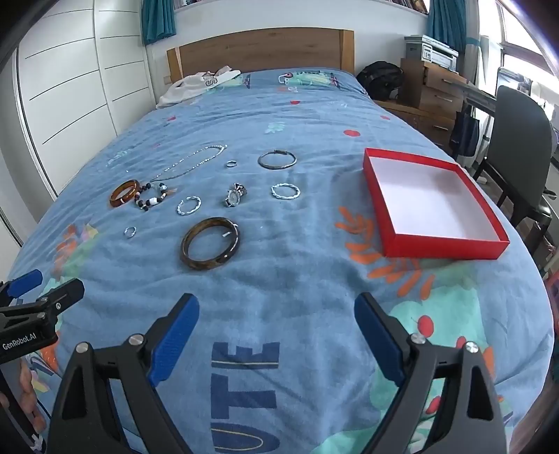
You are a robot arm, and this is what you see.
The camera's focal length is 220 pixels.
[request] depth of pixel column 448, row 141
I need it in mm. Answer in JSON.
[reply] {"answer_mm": 1251}
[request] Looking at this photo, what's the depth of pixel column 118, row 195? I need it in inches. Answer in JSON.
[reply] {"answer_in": 14.2}
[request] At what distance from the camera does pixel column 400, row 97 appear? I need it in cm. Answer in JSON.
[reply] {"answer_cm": 135.8}
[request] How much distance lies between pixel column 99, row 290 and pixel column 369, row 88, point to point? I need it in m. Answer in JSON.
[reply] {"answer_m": 1.792}
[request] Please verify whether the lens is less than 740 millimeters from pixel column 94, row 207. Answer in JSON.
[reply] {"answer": true}
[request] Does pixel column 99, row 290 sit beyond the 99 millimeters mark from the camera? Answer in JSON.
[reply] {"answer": true}
